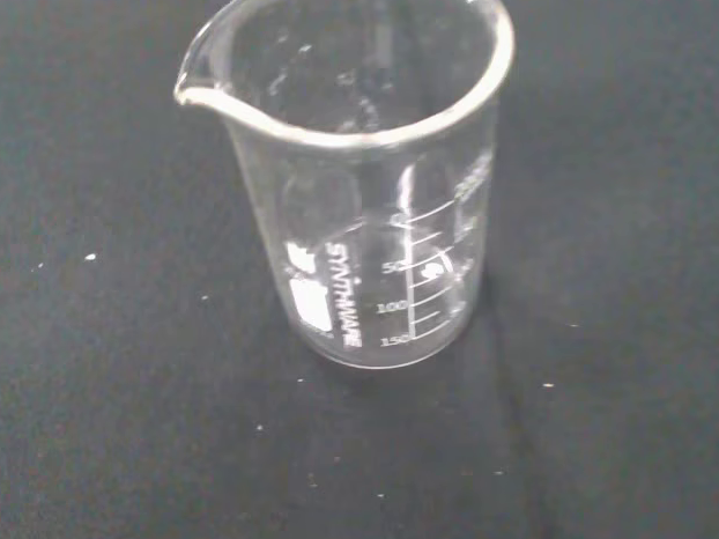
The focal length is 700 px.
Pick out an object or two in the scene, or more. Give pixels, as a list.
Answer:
- beaker [373,226]

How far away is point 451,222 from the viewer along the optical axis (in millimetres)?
173

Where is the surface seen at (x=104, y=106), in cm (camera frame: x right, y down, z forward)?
(-10.5, -6.7, 29.6)

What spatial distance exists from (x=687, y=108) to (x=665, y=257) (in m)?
0.07

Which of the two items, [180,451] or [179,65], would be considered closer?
[180,451]

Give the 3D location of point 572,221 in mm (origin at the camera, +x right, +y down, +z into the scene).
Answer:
(73, -17, 243)

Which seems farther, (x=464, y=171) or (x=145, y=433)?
(x=145, y=433)

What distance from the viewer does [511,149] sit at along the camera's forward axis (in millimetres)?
265

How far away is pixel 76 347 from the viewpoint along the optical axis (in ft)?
0.74

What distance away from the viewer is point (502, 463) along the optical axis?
0.20 m

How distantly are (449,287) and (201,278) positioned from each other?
9.1 centimetres

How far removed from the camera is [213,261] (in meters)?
0.24

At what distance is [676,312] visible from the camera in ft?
0.72

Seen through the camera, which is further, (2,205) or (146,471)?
(2,205)

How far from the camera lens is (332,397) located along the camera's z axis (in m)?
0.21

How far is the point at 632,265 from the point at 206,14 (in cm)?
22.1

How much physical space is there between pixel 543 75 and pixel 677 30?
0.06 m

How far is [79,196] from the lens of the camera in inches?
10.52
